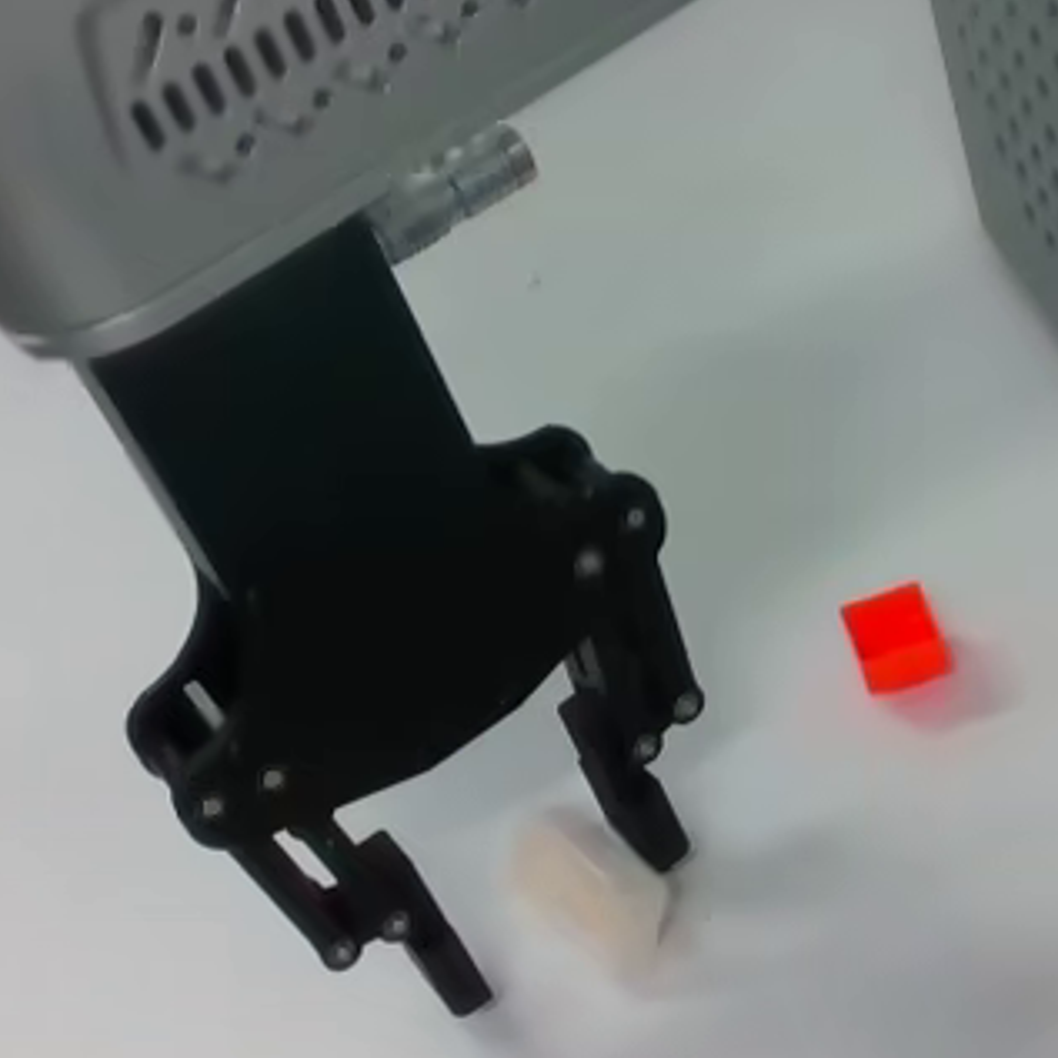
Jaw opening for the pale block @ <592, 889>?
0.020 m

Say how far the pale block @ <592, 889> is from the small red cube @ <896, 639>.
0.072 m

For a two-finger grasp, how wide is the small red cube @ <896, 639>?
0.016 m

